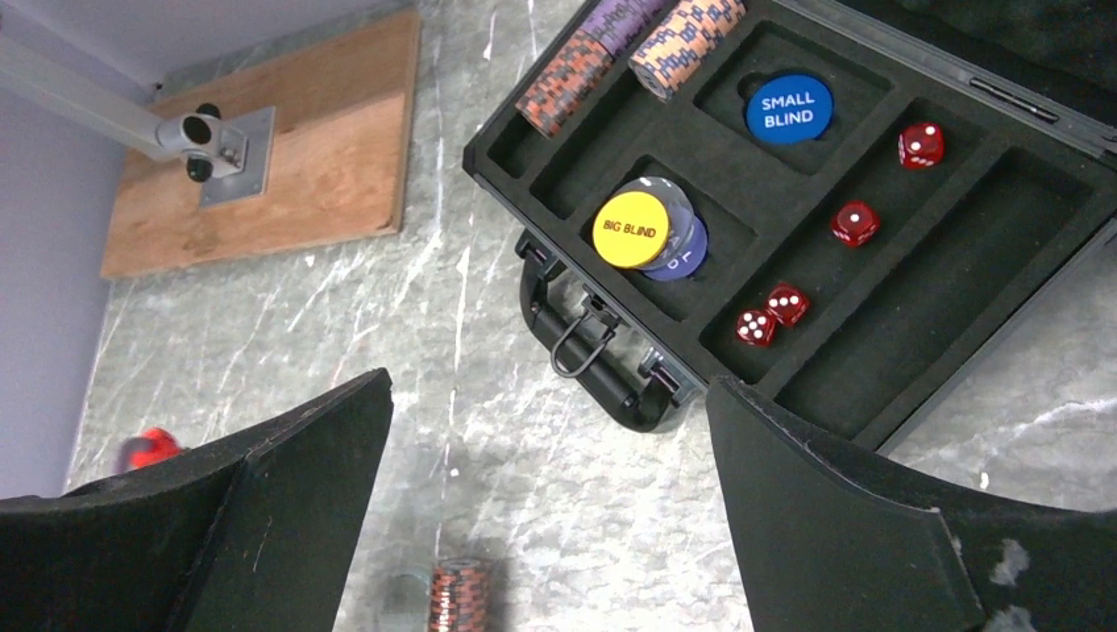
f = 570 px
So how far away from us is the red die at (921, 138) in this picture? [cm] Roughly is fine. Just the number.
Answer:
30
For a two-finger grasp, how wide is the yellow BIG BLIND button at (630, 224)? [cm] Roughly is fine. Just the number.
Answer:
5
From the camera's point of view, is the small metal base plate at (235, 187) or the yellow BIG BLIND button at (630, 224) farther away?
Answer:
small metal base plate
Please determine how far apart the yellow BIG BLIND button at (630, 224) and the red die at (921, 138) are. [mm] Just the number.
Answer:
161
